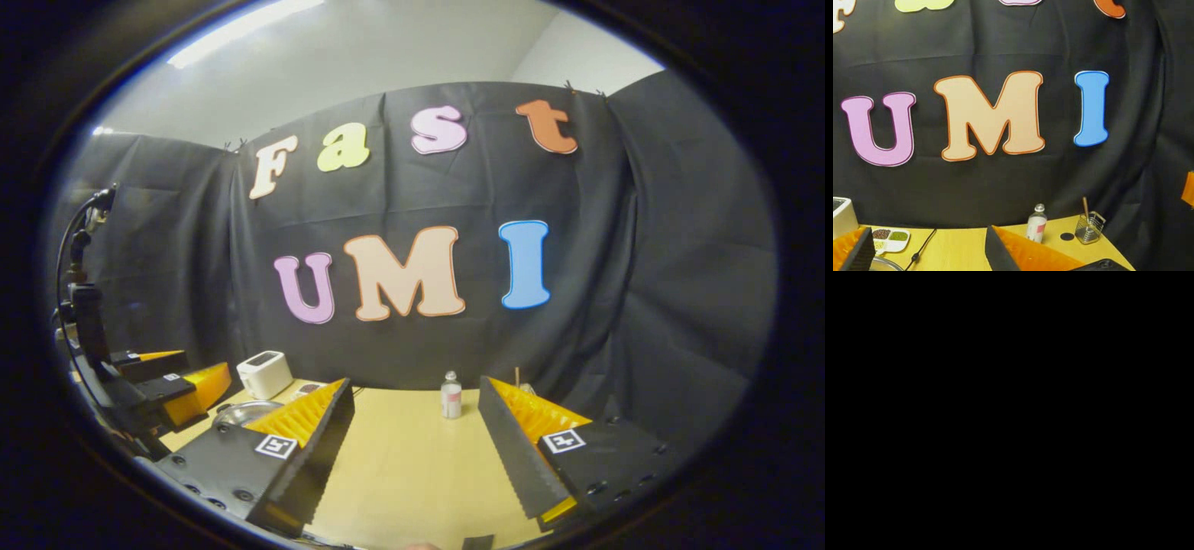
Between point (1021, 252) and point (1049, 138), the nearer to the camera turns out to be point (1021, 252).
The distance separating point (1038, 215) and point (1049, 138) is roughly 28.4 centimeters.
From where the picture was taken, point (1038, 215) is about 65.9 centimeters away.
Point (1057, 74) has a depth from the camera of 74.4 centimeters.
